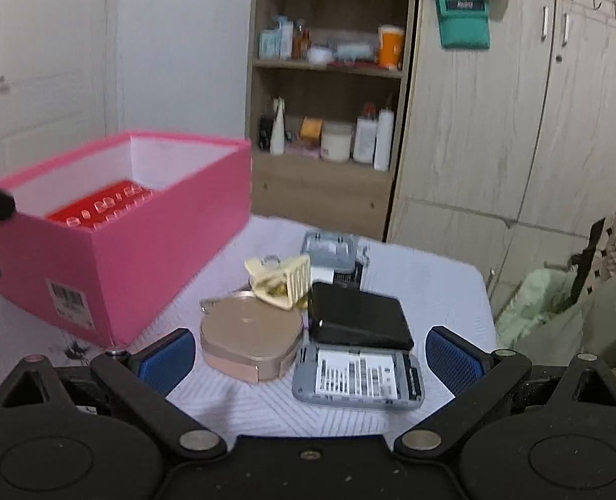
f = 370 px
Q1. Depth reading at the wardrobe doors @ x=562, y=99? In metres, please.
A1. 0.840 metres

Q2. the camera and the table @ x=431, y=280 less than 1 metre apart?
A2. yes

Q3. ok so the rose-gold case @ x=249, y=344 and the surface at x=332, y=292, which one is further away from the camera in this shot
A3. the surface at x=332, y=292

Q4. Distance from camera to the surface at x=256, y=342: does it exceed 0.14 metres?
A4. yes

Q5. Please tell me the depth of the surface at x=571, y=257 as seen from the camera. In metres, please.
A5. 1.021 metres

Q6. Which of these two is further from the camera: the surface at x=470, y=415, the surface at x=508, y=204?
A6. the surface at x=508, y=204

Q7. How far away from the viewer does the surface at x=574, y=144 sit? In metres, please.
A7. 0.882 metres

